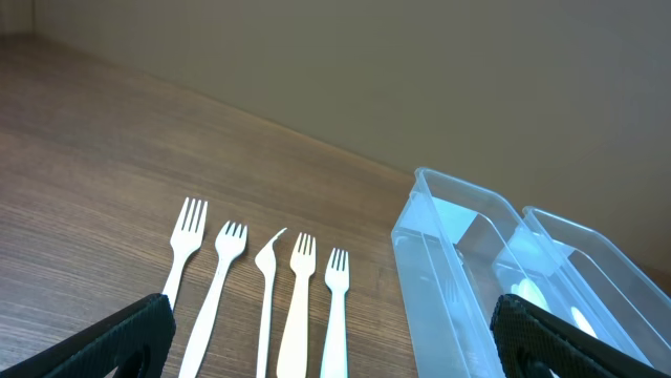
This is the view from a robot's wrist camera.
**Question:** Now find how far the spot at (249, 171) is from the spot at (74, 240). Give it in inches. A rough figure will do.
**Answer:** The spot at (249, 171) lies at a distance from the spot at (74, 240) of about 8 inches.

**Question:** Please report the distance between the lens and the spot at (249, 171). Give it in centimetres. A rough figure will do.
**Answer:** From where the picture was taken, the spot at (249, 171) is about 46 centimetres away.

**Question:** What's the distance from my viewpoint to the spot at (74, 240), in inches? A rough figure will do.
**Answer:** The spot at (74, 240) appears at a camera distance of 11 inches.

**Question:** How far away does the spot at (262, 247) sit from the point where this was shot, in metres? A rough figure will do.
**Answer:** Measured from the camera, the spot at (262, 247) is 0.35 metres away.

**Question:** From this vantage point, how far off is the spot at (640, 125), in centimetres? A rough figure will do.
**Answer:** The spot at (640, 125) has a depth from the camera of 56 centimetres.

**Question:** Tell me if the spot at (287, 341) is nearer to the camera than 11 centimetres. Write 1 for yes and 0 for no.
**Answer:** 0

